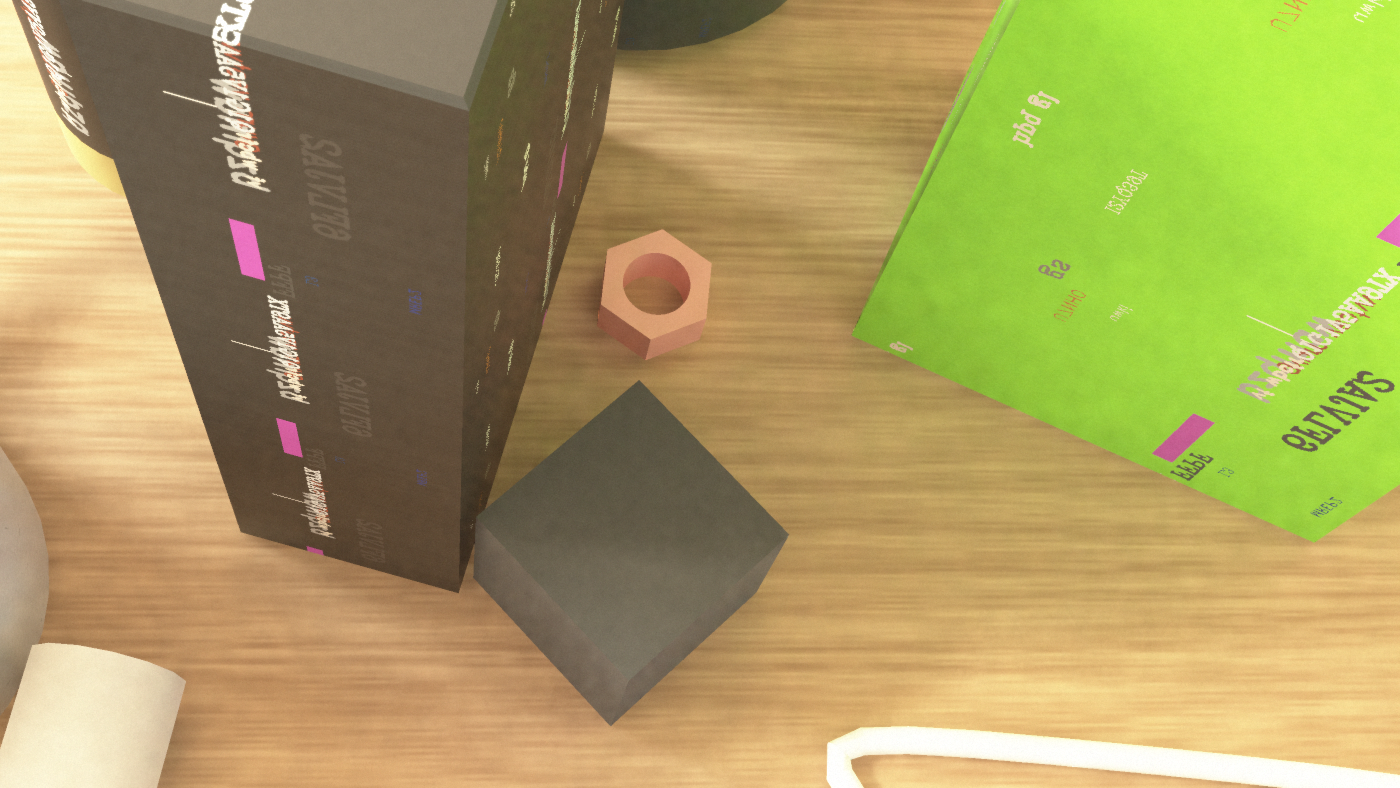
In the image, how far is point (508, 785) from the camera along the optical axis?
0.320m

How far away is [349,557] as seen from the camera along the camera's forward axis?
326 millimetres

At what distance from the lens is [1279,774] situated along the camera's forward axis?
33.2 centimetres

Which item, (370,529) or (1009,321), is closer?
(370,529)

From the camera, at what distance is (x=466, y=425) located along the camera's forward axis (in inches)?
10.14

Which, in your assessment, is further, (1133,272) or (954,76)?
(954,76)

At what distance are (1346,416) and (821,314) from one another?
9.8 cm

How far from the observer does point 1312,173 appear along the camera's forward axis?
0.258 meters

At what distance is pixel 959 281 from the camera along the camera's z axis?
32.3cm

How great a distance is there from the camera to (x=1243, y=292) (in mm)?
290

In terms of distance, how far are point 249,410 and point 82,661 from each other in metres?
0.056

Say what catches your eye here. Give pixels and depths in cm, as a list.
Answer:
- nut (667,266): 35.2 cm

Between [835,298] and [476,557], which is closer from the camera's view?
[476,557]

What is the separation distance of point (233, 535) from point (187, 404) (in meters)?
0.026

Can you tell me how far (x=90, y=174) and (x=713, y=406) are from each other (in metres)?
0.122

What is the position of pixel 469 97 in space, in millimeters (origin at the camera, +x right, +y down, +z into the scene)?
(-21, -27, 175)

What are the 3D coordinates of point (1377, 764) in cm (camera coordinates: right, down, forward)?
(12.1, 6.6, 34.0)

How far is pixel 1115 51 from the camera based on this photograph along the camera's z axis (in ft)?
0.829
